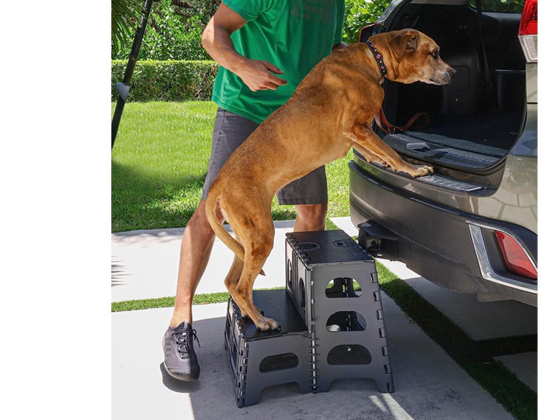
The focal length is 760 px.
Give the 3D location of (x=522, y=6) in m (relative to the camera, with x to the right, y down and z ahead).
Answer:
(1.35, -1.13, 4.15)

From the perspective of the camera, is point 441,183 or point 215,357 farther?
point 215,357

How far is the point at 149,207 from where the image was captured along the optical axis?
6759 mm

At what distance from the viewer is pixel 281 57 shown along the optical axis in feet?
10.00

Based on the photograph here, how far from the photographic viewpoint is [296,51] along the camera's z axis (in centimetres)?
304

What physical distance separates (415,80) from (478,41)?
4.55 feet

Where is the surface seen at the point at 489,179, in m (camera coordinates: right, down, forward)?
(0.73, -0.11, 2.62)

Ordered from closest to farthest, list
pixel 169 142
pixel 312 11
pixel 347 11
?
pixel 312 11
pixel 347 11
pixel 169 142

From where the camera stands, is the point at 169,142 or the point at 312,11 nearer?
the point at 312,11

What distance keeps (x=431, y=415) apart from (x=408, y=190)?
2.96 ft

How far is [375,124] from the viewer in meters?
3.81

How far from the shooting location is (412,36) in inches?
108

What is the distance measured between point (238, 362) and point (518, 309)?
5.63 ft

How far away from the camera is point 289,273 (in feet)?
11.1

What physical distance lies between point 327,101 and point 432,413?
3.97ft

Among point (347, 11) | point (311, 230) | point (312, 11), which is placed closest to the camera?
point (312, 11)

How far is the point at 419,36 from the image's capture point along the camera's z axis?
2.75 m

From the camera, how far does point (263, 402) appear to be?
2.91m

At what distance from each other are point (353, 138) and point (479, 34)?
165 centimetres

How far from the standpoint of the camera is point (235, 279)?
9.67 ft

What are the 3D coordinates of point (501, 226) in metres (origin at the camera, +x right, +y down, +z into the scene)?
(0.74, 0.06, 2.49)

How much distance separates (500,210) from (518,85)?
1.81m

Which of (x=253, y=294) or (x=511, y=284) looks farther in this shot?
(x=253, y=294)
